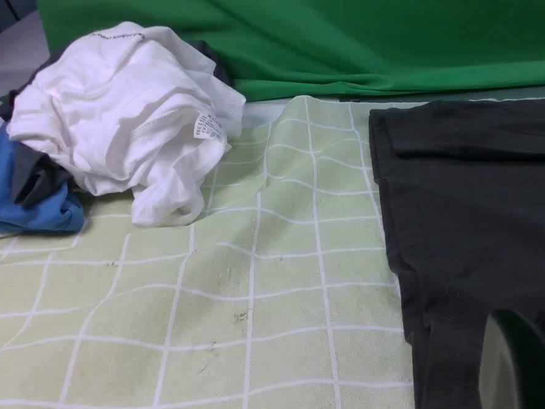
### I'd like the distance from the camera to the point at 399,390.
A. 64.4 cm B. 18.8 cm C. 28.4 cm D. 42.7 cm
C. 28.4 cm

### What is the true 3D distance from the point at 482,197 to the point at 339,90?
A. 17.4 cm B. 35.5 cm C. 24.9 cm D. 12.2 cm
C. 24.9 cm

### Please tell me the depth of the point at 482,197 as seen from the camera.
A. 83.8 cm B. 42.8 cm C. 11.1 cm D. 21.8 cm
B. 42.8 cm

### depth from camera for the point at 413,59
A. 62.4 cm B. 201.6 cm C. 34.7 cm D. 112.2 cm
A. 62.4 cm

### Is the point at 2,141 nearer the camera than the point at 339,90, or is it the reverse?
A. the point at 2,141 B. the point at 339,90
A. the point at 2,141

